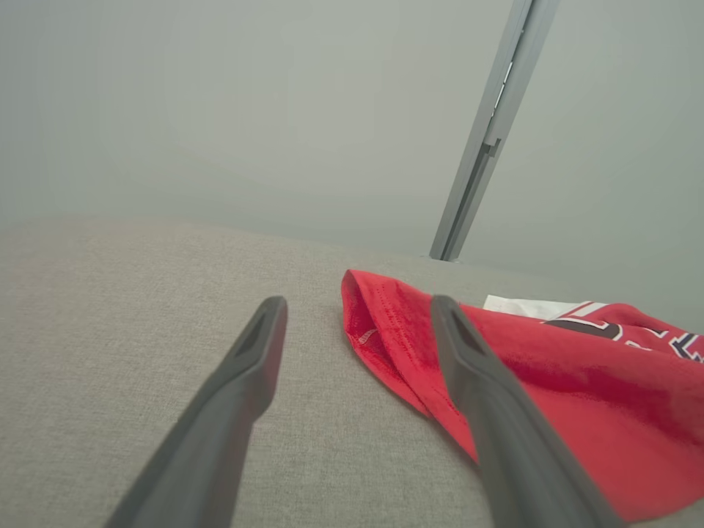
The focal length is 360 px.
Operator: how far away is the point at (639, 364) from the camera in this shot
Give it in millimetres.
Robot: It's about 219 millimetres away.
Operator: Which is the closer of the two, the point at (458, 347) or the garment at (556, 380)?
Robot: The point at (458, 347) sits closer.
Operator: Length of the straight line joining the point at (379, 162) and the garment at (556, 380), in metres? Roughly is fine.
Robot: Straight line: 0.52 metres.
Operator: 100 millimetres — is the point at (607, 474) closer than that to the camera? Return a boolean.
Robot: False
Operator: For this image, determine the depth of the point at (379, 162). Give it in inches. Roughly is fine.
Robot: Roughly 26 inches from the viewpoint.
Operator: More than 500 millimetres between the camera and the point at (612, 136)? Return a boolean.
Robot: True
